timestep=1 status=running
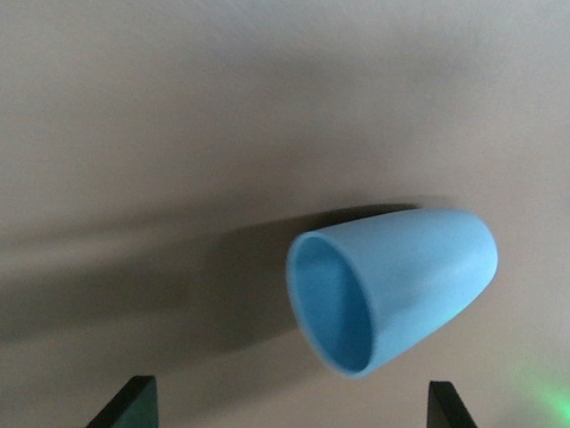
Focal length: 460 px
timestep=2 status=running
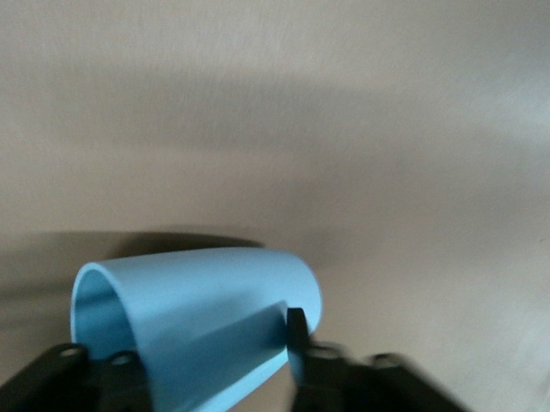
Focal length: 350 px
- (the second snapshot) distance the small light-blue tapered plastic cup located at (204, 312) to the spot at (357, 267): 16 cm.
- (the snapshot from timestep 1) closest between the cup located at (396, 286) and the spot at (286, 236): The cup located at (396, 286).
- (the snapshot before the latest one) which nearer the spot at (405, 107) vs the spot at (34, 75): The spot at (34, 75).
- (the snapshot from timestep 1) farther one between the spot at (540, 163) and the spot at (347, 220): The spot at (540, 163).
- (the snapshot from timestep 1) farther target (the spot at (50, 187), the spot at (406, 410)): The spot at (406, 410).
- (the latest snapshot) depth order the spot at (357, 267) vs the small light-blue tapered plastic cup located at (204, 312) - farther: The spot at (357, 267).
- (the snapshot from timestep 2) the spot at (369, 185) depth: 23 cm.
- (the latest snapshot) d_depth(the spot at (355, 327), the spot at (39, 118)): 15 cm.
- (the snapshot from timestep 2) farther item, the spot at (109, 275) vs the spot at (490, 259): The spot at (490, 259).
